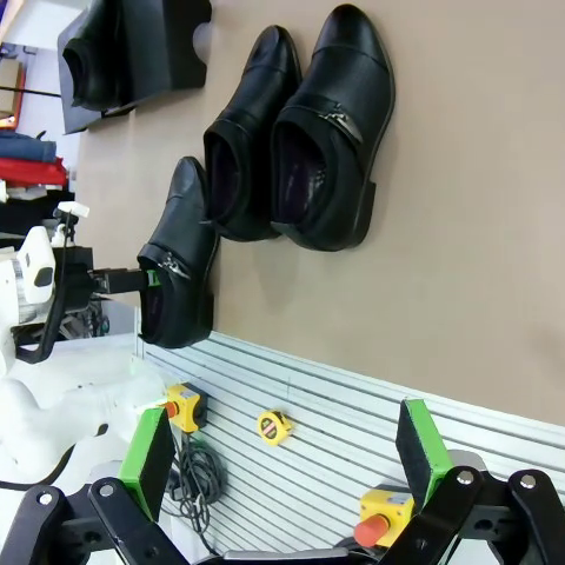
From the viewpoint of this photo, the white slatted ledge is 72 cm away.
The real width of the yellow tape measure is roughly 6 cm.
Out of the black shoe seen at [328, 130] and the yellow tape measure, closest to the camera is the black shoe.
